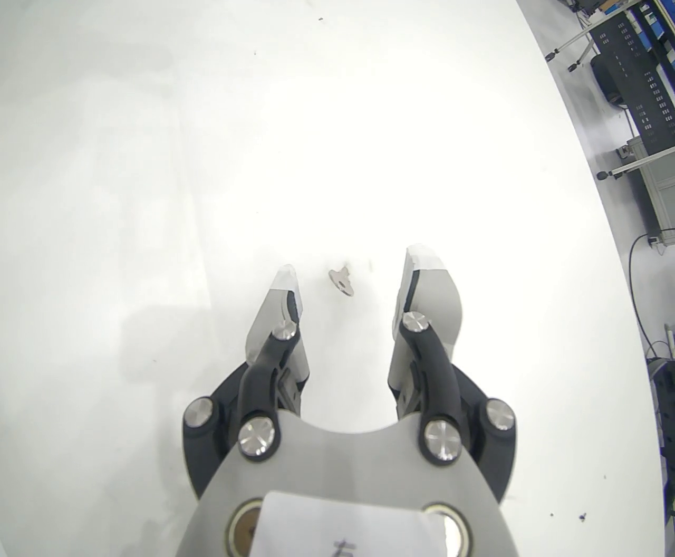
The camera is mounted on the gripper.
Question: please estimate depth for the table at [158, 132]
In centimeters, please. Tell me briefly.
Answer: About 14.9 cm from the camera.

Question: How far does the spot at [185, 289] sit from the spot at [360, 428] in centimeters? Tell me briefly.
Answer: Best guess: 13.5 cm.

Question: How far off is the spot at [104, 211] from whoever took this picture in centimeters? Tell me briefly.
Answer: 13.2 cm, roughly.

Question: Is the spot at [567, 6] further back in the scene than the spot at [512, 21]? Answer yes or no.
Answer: yes

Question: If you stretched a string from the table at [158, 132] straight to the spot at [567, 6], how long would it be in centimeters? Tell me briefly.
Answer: Looks like 437.8 cm.

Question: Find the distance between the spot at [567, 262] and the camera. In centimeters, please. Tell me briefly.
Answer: Estimated at 26.1 cm.

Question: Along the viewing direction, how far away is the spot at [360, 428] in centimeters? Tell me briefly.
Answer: Around 15.6 cm.

